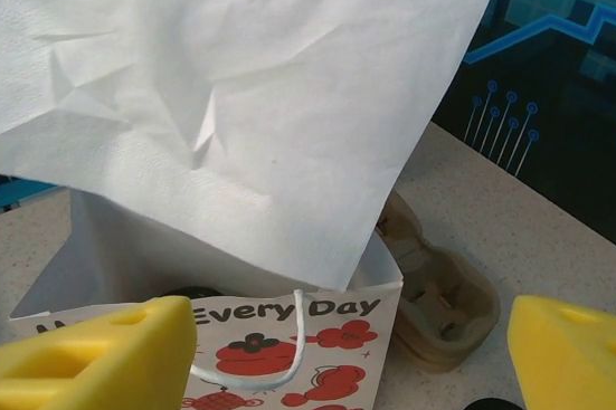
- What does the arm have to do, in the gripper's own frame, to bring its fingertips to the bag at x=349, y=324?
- right 0.1 cm, then down 14.2 cm, then forward 12.8 cm
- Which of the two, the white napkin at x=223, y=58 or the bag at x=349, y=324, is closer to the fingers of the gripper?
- the white napkin
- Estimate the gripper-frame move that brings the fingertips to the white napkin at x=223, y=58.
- left 5.3 cm, then up 2.7 cm, then forward 11.6 cm
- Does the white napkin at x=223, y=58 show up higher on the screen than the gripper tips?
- yes
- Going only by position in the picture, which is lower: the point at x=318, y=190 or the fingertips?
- the fingertips
